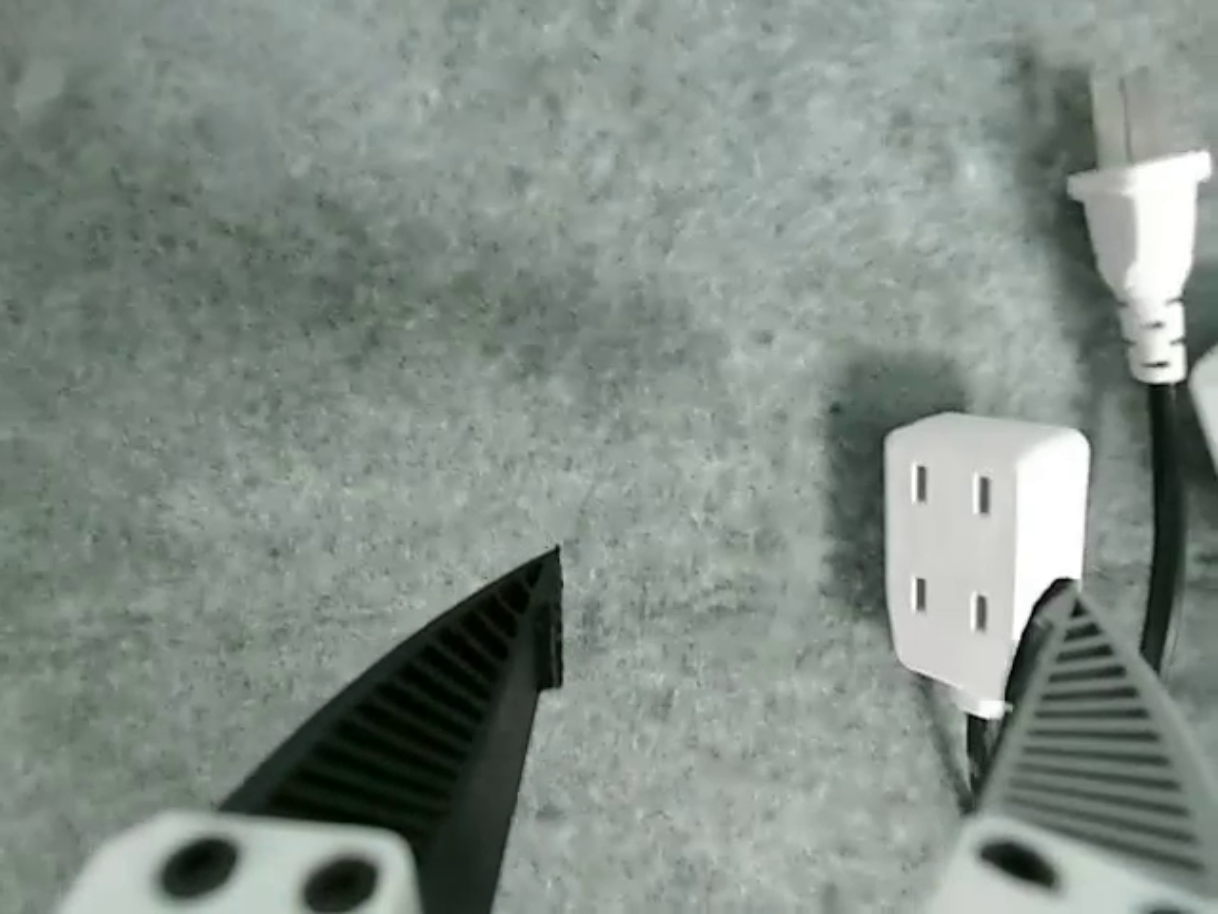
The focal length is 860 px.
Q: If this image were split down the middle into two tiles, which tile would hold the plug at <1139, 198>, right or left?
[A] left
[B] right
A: B
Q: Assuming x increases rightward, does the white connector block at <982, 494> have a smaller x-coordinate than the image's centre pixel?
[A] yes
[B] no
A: B
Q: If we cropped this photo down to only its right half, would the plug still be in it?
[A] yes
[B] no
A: A
